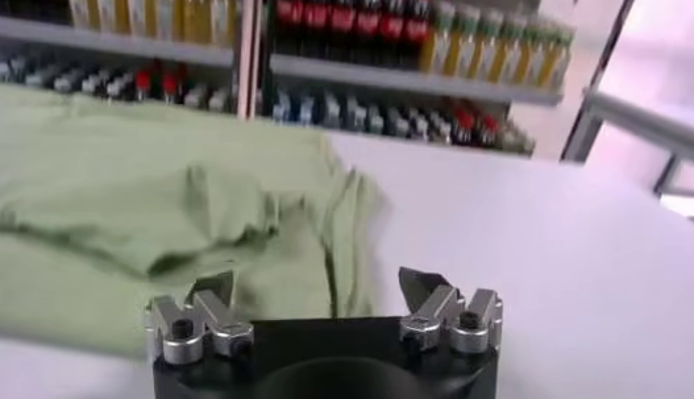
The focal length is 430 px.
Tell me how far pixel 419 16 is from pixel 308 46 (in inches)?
12.59

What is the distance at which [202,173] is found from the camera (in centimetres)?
28.5

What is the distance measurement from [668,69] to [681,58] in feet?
0.20

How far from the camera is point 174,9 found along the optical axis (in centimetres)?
114.3

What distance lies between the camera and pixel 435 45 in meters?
1.25

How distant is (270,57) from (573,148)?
0.87 meters

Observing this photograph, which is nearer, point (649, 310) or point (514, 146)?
point (649, 310)

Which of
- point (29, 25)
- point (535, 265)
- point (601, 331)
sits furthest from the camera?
point (29, 25)

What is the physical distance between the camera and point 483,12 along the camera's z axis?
1.25m

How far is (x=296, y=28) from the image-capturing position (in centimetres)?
119.9

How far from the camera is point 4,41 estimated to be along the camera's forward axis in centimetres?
131.8

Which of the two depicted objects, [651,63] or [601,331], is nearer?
[601,331]

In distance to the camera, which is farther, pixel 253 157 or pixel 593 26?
pixel 593 26

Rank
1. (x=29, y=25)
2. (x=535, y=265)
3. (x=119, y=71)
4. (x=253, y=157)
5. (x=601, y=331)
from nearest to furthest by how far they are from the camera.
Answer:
(x=601, y=331) < (x=535, y=265) < (x=253, y=157) < (x=29, y=25) < (x=119, y=71)

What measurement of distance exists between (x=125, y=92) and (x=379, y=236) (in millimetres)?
1201

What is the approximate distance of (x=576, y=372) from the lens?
197mm

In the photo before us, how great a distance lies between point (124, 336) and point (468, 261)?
203 millimetres

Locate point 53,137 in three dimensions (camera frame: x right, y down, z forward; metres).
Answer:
(-0.229, -0.048, 0.325)

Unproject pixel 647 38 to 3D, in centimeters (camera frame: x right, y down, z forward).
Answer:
(131.0, -70.1, 195.3)

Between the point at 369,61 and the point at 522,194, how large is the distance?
97.0 centimetres

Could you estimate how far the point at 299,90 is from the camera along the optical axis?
147.4 centimetres

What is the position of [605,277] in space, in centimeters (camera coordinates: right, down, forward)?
(16.4, 4.9, 27.9)

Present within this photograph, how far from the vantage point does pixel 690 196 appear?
2.21 m
